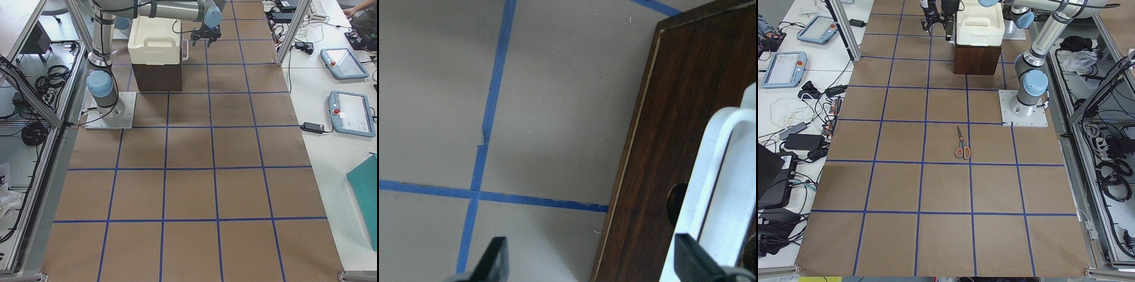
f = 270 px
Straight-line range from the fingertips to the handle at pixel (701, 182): 76 mm.
